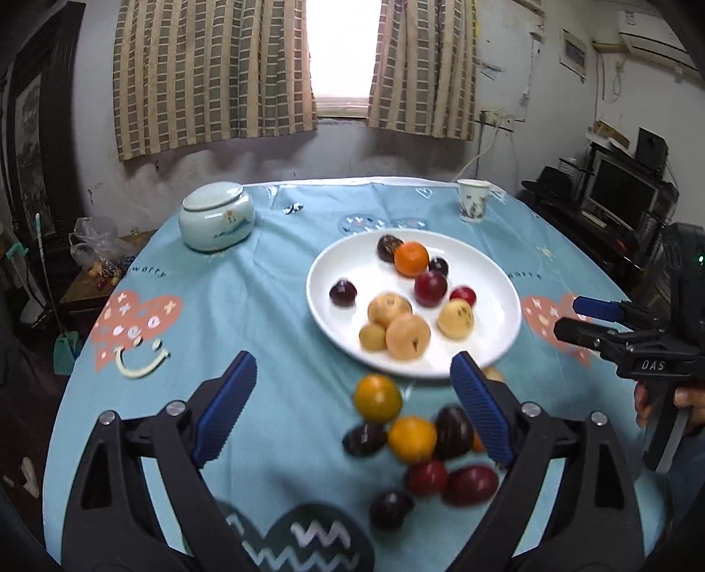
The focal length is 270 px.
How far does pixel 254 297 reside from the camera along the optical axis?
1.037 ft

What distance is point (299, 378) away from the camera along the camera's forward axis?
23.6 cm

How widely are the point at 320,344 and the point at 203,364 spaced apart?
0.123 m

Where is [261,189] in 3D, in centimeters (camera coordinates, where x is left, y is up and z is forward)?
(22.1, 21.5, 60.5)

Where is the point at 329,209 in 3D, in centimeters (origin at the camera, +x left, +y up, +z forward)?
(4.5, 13.7, 52.3)

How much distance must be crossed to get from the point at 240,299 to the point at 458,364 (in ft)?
0.904

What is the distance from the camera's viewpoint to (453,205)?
1.879 feet

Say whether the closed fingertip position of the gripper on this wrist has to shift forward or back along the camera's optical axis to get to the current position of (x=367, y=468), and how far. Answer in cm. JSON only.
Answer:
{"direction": "forward", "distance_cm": 4.1}

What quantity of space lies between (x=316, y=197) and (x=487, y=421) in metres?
0.552

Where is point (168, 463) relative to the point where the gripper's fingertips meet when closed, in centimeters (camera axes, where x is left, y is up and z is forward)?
(4.7, -1.3, -8.6)

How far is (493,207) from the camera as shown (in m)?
0.586

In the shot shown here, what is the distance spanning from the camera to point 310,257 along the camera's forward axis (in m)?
0.394

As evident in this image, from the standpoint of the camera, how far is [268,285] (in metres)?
0.329

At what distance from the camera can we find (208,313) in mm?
288

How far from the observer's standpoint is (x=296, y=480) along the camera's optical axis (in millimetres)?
159

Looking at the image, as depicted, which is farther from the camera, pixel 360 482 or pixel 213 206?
pixel 213 206

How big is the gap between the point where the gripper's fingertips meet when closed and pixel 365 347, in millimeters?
125

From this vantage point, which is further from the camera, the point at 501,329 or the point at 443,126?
the point at 443,126

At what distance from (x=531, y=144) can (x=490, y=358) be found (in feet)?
4.682

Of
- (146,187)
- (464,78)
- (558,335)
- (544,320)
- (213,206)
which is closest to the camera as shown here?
(558,335)

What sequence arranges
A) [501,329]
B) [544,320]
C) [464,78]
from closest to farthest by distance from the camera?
1. [501,329]
2. [544,320]
3. [464,78]

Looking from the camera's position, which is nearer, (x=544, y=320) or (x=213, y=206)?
(x=544, y=320)

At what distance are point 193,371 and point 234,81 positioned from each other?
0.974 meters

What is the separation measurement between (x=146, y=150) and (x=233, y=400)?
1187 mm

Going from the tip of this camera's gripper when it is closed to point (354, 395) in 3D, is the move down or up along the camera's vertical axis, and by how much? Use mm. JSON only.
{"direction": "down", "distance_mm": 68}

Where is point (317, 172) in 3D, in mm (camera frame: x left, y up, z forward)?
(148, 451, 1082)

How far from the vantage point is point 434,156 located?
1102 mm
